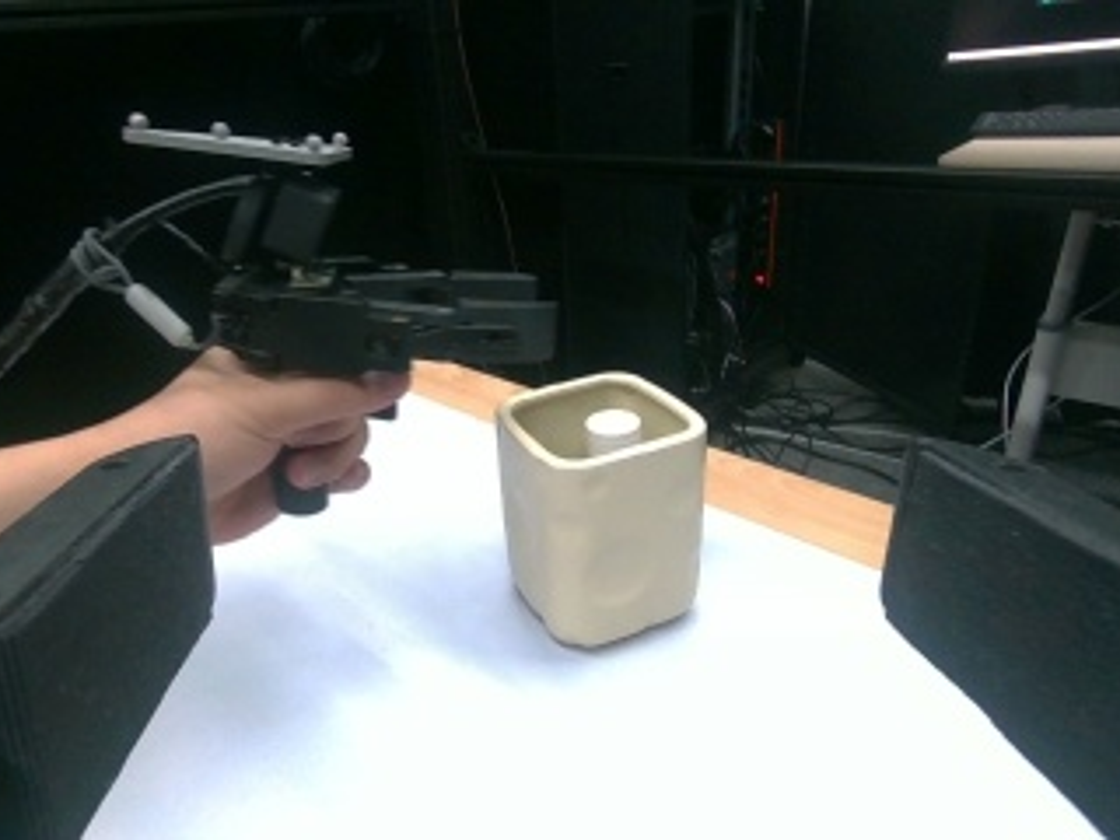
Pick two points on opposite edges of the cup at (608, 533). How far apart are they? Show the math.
True span ≈ 13.2 cm
Endpoints: (596, 376), (617, 642)
Span in the image = √((617 - 596)² + (642 - 376)²) = 267 px
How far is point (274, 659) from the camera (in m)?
0.383
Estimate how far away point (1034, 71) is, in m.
1.452
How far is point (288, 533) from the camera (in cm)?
48.6
